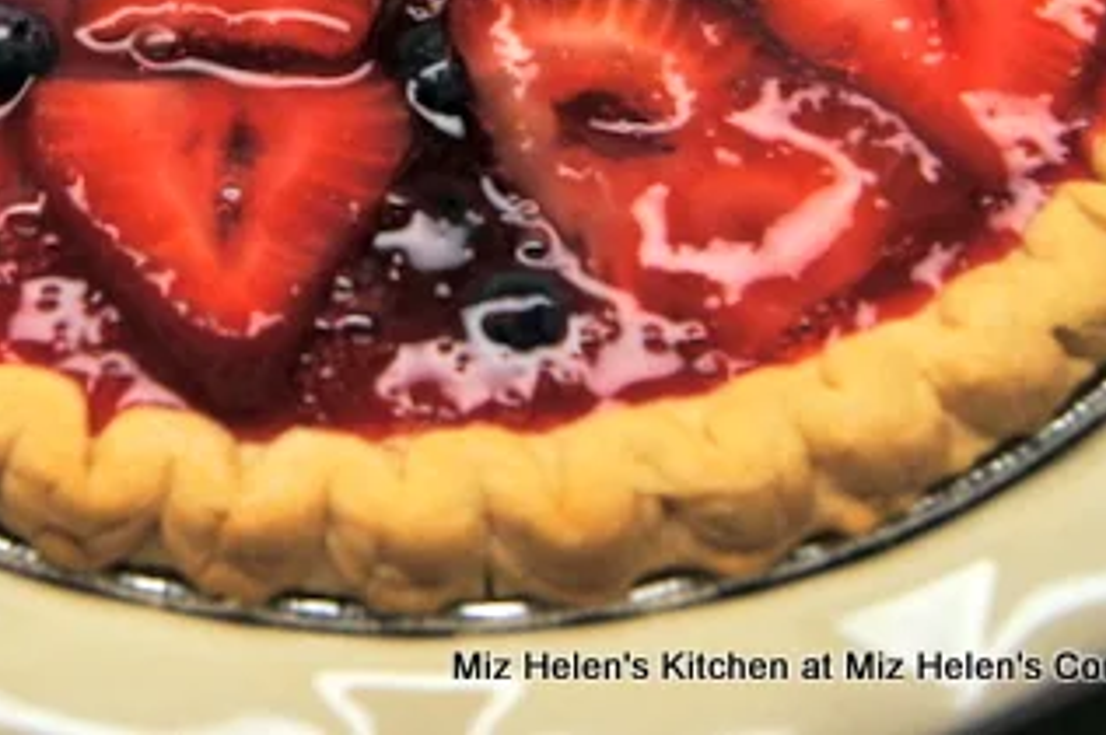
What's the range from the camera to the aluminum pie tin?

The camera is 40.7 centimetres from the aluminum pie tin.

Does the gap between the lens and the golden brown crust seen at (432,477) exceed 60 centimetres? (Y/N)

N

Estimate the camera's range to the strawberry slice seen at (684,145).

About 43.1 centimetres.

Is point (1048,449) less than 20 centimetres away from where the picture was taken? (Y/N)

N

Measure point (117,145) to the golden brown crust seen at (432,477), straight line.

Roughly 5.7 centimetres in a straight line.

